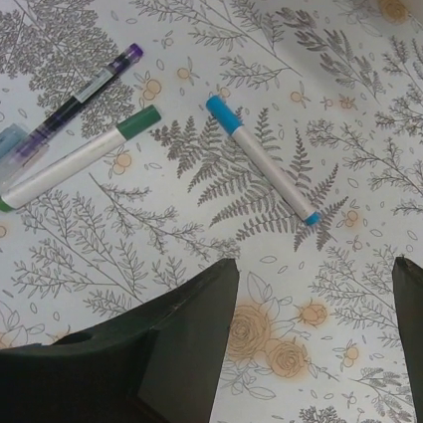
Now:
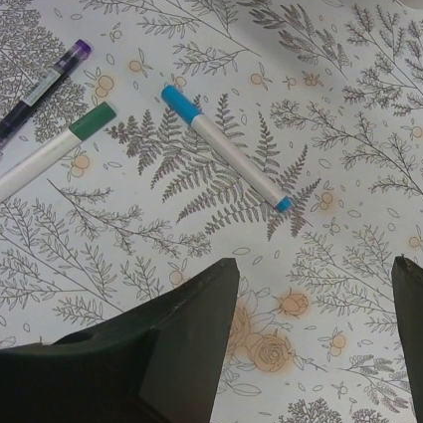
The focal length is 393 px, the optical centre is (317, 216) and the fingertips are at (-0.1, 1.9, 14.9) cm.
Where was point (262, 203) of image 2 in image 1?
[291, 215]
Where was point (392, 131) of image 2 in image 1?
[417, 158]
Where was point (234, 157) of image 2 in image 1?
[270, 169]
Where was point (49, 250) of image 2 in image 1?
[85, 243]
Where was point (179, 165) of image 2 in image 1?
[216, 172]
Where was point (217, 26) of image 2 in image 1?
[263, 43]
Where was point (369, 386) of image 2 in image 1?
[377, 398]
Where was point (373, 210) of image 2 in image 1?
[394, 231]
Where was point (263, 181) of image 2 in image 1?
[295, 194]
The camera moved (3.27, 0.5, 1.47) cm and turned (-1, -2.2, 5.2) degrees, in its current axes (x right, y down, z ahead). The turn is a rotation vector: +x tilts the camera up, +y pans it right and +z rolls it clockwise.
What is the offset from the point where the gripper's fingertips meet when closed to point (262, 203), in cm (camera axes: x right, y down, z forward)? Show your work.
In image 1: (291, 215)
Lens distortion: small
With the camera's turn undone = (291, 215) rotated by (1, 2.2, -5.2) degrees = (306, 210)
Disparity in x = 306 - 262 = 44 px
Pixels from centre = 306 - 317 = -11 px
Depth = (focal length * move right - pixels from centre * move ahead) / disparity = (393 * 3.27 - (-11) * 1.47) / 44 = (1285.11 - (-16.17)) / 44 = 1301.28 / 44 = 29.6 cm
Right of the camera = (x - centre x) * depth / focal length = (262 - 317) * 29.6 / 393 = -4.1 cm
Down from the camera = (y - centre y) * depth / focal length = (203 - 216) * 29.6 / 393 = -1.0 cm
From the fingertips = (right, down, depth) - fingertips = (-4.1, -1.0, 29.6) - (-0.1, 1.9, 14.9) = (-4.0, -2.9, 14.7) cm
Would closing now pinch that exact spot? no
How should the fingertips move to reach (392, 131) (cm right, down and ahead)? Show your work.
In image 1: (417, 158)
Lens distortion: small
With the camera's turn undone = (417, 158) rotated by (1, 2.2, -5.2) degrees = (427, 141)
Disparity in x = 427 - 392 = 35 px
Pixels from centre = 427 - 317 = 110 px
Depth = (focal length * move right - pixels from centre * move ahead) / disparity = (393 * 3.27 - 110 * 1.47) / 35 = (1285.11 - 161.7) / 35 = 1123.41 / 35 = 32.1 cm
Right of the camera = (x - centre x) * depth / focal length = (392 - 317) * 32.1 / 393 = 6.1 cm
Down from the camera = (y - centre y) * depth / focal length = (131 - 216) * 32.1 / 393 = -6.9 cm
From the fingertips = (right, down, depth) - fingertips = (6.1, -6.9, 32.1) - (-0.1, 1.9, 14.9) = (6.2, -8.8, 17.2) cm
Would closing now pinch that exact spot? no
